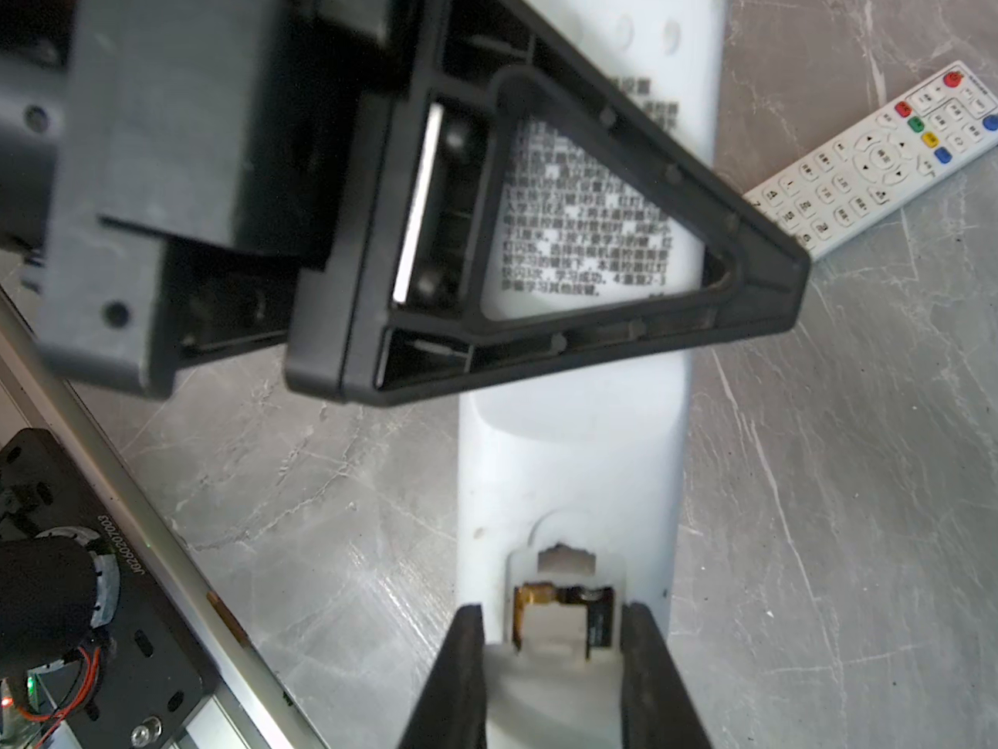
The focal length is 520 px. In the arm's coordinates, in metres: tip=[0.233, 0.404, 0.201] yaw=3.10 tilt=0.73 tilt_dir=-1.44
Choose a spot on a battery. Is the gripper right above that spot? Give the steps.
Battery: at (598, 624)
Spot straight below the gripper: (568, 619)
Offset right in the image ~ 0.006 m
Offset up in the image ~ -0.002 m
Image right, in the arm's axes = (cos(yaw), sin(yaw)) = (cos(3.10), sin(3.10)) = (-0.999, 0.042)
Image up, in the arm's axes = (-sin(yaw), cos(yaw)) = (-0.042, -0.999)
Move = offset right * image right + offset up * image up = 0.006 * (-0.999, 0.042) + (-0.002) * (-0.042, -0.999) = (-0.006, 0.002) m
Target = tip + move = (0.233, 0.404) + (-0.006, 0.002) = (0.227, 0.406) m
Length of the move = sqrt((-0.006)**2 + 0.002**2) = 0.006 m
Lined up (within 0.02 m)? 0.006 < 0.02, so yes
